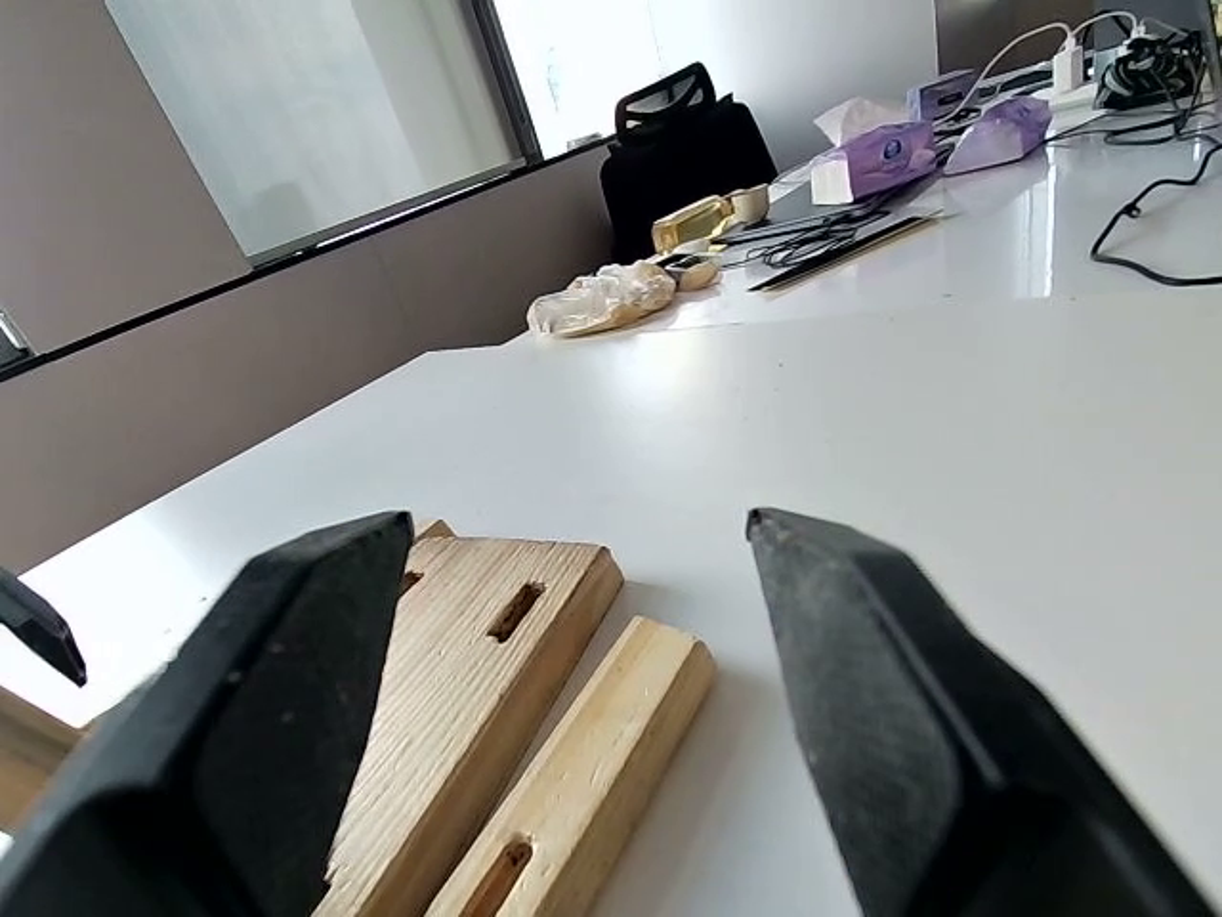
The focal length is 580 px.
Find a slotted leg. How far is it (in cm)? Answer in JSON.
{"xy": [571, 782], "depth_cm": 18.2}
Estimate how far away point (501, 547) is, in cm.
31.2
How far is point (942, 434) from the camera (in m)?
0.31
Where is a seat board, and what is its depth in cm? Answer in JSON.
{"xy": [478, 650], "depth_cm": 24.7}
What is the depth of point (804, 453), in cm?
33.7
